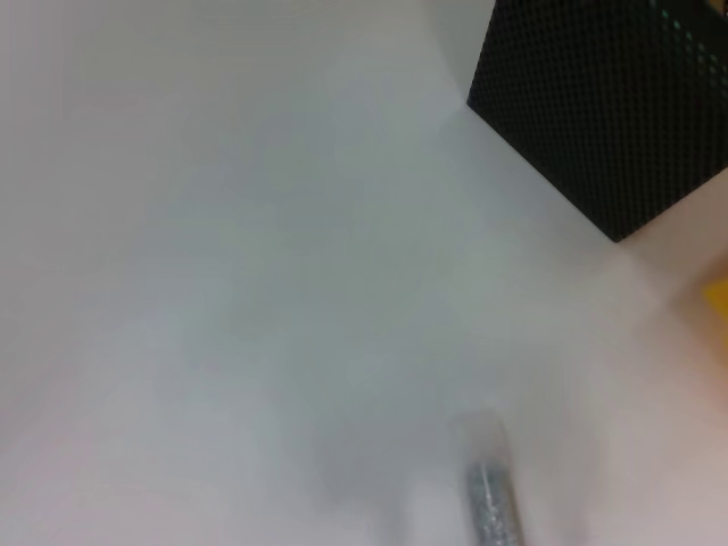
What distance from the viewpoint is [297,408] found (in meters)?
0.224

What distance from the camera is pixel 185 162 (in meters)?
0.242

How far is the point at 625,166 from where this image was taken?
0.192 m

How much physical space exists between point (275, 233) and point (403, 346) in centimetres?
5.8

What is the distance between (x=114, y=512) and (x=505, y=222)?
15.8cm

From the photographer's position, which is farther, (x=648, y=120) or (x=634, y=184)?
(x=634, y=184)

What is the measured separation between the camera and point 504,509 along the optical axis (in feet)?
0.699

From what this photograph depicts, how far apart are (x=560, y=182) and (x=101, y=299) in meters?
0.158

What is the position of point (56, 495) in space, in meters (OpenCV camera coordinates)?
(-0.100, 0.070, 0.221)

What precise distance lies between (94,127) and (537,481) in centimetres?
19.2

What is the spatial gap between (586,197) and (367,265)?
0.074 metres

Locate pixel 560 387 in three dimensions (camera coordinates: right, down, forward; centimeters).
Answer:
(6.1, 3.6, 22.3)

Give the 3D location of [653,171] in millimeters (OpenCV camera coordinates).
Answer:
(74, -27, 183)

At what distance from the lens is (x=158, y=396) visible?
22.6cm

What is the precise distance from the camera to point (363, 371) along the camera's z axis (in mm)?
226

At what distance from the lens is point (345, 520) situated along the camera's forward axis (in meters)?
0.217

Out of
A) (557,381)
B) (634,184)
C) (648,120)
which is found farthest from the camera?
(557,381)

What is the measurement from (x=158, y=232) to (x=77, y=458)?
0.256ft

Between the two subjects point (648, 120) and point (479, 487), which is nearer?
point (648, 120)

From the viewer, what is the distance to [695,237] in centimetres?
23.2

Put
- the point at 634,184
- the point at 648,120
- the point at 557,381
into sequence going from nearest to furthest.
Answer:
the point at 648,120
the point at 634,184
the point at 557,381

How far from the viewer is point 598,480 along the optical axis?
21.7cm
